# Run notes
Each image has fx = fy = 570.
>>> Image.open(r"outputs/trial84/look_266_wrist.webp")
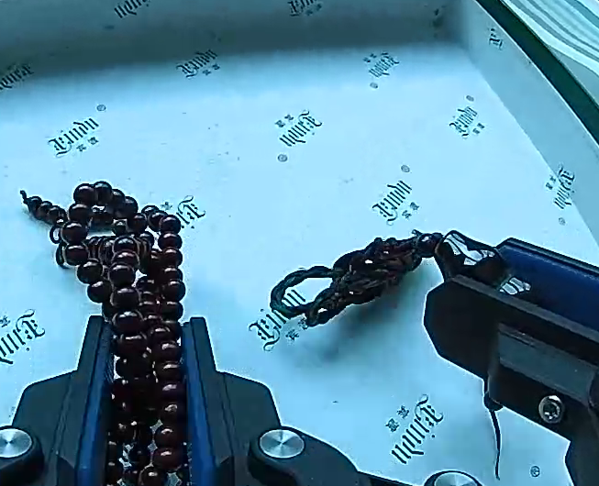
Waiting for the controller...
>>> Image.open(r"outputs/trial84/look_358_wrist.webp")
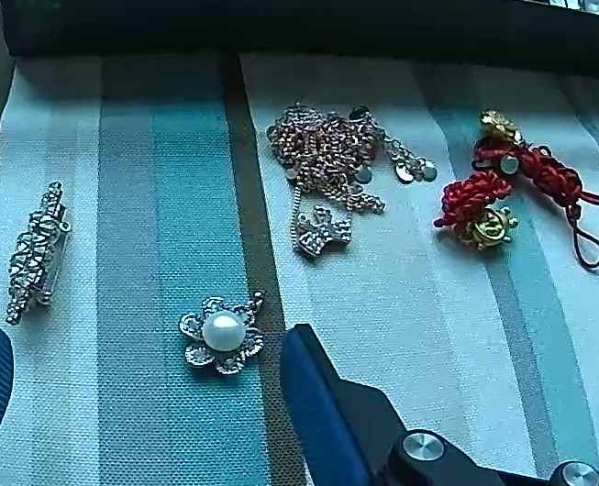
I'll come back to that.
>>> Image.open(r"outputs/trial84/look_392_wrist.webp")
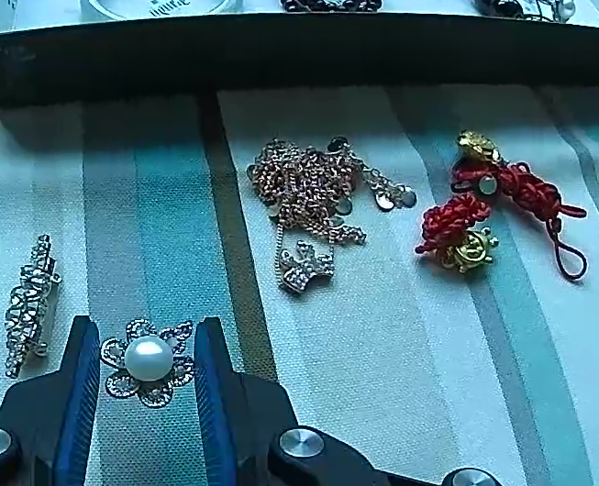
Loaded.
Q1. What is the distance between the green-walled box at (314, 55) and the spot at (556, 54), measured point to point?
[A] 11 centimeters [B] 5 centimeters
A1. A

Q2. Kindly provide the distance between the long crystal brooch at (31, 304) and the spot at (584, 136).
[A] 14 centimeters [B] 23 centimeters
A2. B

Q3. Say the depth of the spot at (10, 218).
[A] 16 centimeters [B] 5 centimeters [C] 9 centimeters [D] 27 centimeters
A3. A

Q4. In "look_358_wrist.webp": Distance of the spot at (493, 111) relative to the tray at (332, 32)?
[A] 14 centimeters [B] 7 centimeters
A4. B

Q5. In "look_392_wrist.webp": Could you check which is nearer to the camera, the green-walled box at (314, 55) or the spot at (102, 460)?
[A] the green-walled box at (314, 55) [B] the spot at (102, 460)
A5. B

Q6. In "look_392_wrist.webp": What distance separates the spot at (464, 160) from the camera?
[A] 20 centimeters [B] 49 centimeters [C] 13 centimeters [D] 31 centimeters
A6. A

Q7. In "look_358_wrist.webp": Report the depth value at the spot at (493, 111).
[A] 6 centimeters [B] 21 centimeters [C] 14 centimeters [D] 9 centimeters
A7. B

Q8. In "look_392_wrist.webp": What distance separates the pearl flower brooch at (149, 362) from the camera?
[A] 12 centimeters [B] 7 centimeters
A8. A

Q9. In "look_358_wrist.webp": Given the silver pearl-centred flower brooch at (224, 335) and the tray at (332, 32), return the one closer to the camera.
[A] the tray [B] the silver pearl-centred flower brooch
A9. B

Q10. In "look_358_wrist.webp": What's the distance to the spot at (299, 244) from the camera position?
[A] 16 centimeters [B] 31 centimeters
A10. A

